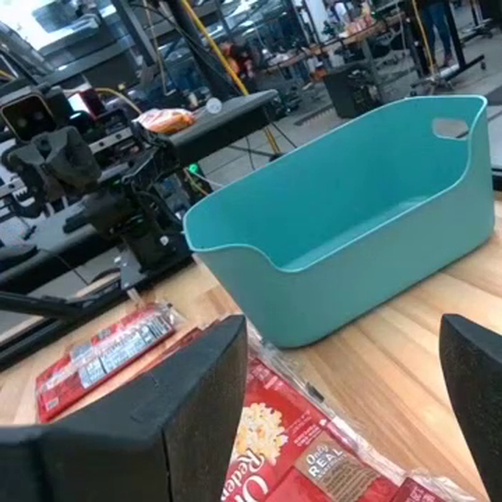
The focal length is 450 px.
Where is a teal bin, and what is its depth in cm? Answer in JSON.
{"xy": [357, 215], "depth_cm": 53.0}
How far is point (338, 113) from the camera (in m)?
4.873
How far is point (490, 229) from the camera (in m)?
0.402
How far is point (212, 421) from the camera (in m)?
0.076
